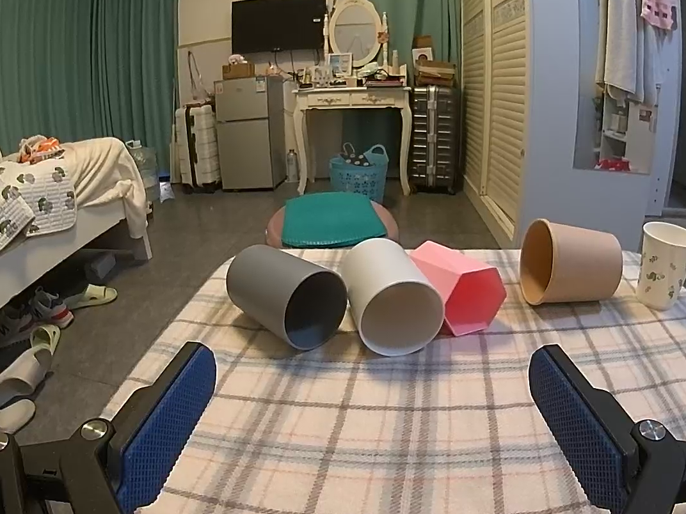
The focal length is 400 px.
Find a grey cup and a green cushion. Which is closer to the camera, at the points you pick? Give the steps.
Grey cup: pixel (273, 273), depth ≈ 31.9 cm
Green cushion: pixel (333, 218), depth ≈ 76.1 cm
Compare the depths: 31.9 < 76.1
Closer to the camera: grey cup
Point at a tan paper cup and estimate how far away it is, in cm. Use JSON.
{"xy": [568, 264], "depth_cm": 33.3}
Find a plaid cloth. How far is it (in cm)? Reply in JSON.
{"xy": [337, 472], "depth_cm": 20.7}
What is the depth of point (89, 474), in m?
0.049
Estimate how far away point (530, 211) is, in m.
1.426
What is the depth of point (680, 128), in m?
2.156
